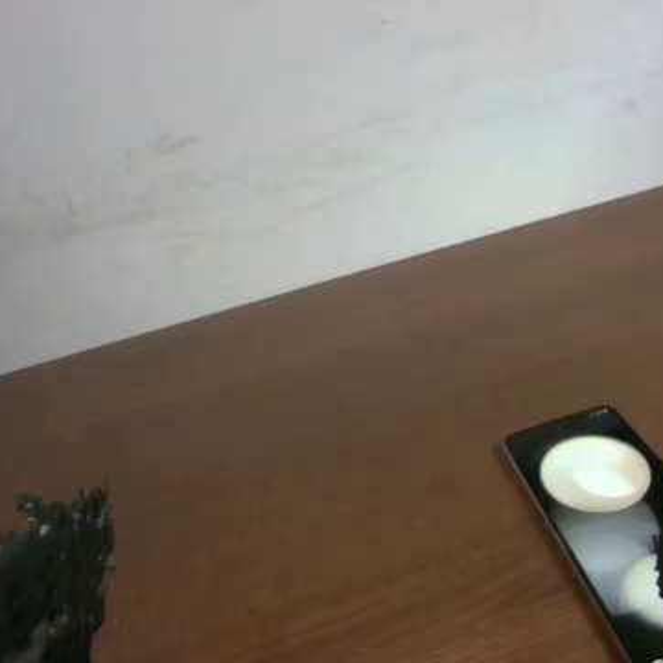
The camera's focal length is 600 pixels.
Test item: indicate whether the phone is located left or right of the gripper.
Right.
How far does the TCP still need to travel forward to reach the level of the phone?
14.0 cm.
